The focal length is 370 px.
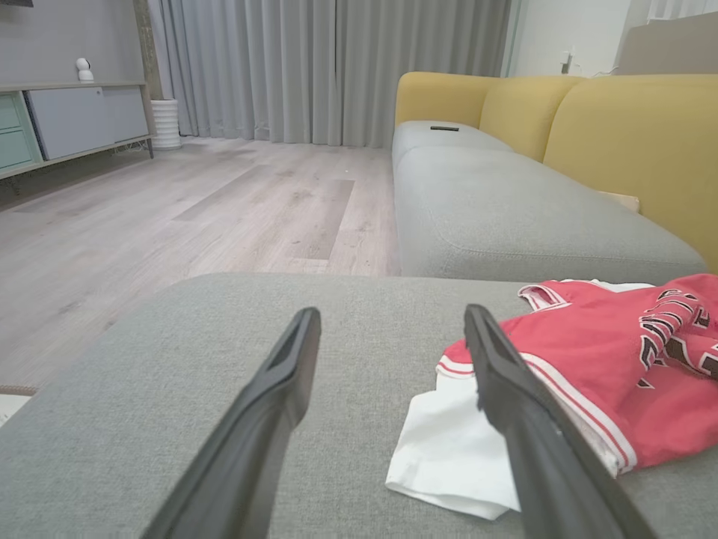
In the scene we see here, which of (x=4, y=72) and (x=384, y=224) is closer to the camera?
(x=384, y=224)

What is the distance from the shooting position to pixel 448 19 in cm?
314.2

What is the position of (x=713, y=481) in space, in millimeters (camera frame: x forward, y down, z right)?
(195, 133, 221)

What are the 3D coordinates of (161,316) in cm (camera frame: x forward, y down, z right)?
(37.5, 4.7, -19.4)

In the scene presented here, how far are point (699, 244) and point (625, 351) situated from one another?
2.358 feet

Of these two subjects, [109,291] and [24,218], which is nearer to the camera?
[109,291]

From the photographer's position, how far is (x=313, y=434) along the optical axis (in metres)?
0.237

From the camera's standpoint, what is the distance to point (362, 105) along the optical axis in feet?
11.460

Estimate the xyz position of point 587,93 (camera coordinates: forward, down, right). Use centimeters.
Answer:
(124.9, -62.9, 81.4)

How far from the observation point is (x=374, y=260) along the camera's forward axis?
1345mm

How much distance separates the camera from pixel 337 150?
333.6cm

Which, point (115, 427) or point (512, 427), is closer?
point (512, 427)

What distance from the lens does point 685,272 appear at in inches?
24.70

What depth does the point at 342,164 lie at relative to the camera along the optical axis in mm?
2862

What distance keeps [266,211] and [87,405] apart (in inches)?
61.82

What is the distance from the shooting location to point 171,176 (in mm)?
2311

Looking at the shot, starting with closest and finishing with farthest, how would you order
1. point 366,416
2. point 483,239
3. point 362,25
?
point 366,416 → point 483,239 → point 362,25

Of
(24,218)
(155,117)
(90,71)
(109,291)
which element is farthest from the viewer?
(155,117)

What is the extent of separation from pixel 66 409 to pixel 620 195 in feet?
3.981

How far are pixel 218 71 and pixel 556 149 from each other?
3162mm

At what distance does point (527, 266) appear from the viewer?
0.628m

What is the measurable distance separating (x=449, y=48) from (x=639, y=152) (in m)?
2.828

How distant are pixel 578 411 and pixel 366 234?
137.5cm
